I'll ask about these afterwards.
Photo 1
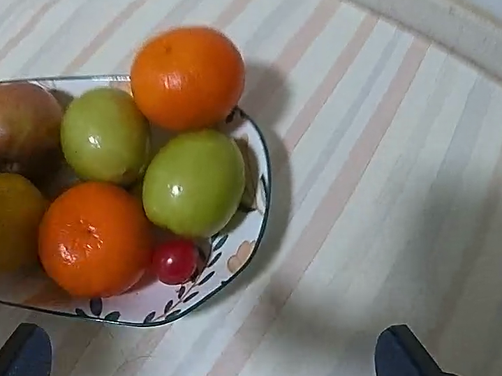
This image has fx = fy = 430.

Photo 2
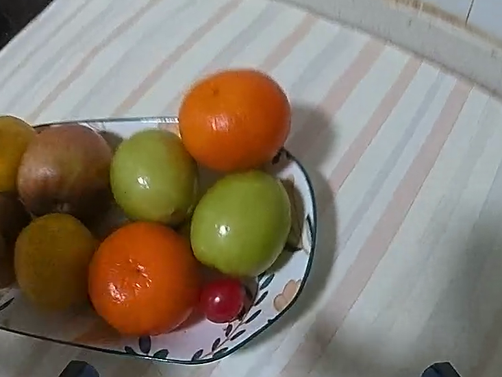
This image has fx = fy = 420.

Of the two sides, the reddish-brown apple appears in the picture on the left.
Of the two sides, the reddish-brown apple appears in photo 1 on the left.
